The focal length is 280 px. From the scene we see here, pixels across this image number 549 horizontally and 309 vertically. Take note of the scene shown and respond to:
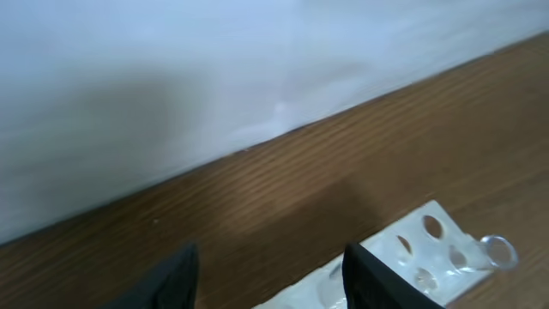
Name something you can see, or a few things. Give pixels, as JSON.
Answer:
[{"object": "tube", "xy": [496, 252]}]

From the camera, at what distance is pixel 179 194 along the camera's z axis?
286mm

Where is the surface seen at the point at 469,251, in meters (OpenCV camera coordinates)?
(0.128, 0.062, 0.176)

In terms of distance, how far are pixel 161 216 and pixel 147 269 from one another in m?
0.049

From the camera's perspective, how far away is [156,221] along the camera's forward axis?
10.68 inches

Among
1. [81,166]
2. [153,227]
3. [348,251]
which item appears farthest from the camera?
[153,227]

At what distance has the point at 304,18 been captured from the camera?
0.694 feet

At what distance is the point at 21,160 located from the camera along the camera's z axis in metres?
0.193

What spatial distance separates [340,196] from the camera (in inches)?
11.64

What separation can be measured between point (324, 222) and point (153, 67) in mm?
207

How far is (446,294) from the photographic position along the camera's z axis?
16.5 cm

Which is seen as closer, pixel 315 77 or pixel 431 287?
pixel 431 287

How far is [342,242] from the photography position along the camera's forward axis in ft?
0.890

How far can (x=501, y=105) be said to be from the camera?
37.5 centimetres

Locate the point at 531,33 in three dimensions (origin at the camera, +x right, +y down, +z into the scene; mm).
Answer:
(429, -199, 453)

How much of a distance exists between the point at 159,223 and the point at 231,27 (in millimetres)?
192

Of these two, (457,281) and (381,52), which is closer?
(457,281)

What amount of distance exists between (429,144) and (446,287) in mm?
212
